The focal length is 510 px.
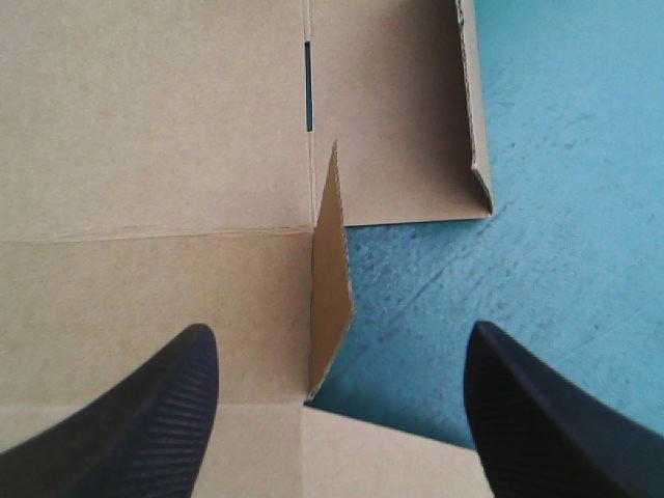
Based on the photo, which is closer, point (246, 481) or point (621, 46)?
point (246, 481)

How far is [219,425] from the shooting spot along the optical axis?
0.26 meters

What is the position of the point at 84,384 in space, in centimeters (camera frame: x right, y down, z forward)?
(-13.0, 8.4, 27.3)

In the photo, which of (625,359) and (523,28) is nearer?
(625,359)

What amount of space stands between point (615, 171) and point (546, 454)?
0.27 m

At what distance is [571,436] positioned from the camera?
0.07 meters

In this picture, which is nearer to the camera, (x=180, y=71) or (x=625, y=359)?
(x=625, y=359)

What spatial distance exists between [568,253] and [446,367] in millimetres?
96

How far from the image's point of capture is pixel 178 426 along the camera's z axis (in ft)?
0.32

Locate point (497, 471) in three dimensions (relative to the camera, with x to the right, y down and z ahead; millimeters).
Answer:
(33, 48, 102)

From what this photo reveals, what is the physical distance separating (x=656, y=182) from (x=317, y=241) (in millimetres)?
202

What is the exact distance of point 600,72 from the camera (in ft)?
1.05

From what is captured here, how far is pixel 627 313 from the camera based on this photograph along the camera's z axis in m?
0.29

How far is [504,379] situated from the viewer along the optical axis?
9.7 centimetres

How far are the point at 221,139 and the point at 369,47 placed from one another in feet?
0.37

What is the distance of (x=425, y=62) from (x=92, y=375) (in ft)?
0.88

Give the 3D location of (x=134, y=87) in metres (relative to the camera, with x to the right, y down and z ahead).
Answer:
(-0.127, -0.088, 0.332)

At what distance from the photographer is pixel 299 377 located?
0.27 meters

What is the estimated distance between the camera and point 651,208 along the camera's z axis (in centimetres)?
30.0

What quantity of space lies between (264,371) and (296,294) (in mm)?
45

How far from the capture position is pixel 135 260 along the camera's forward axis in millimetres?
303
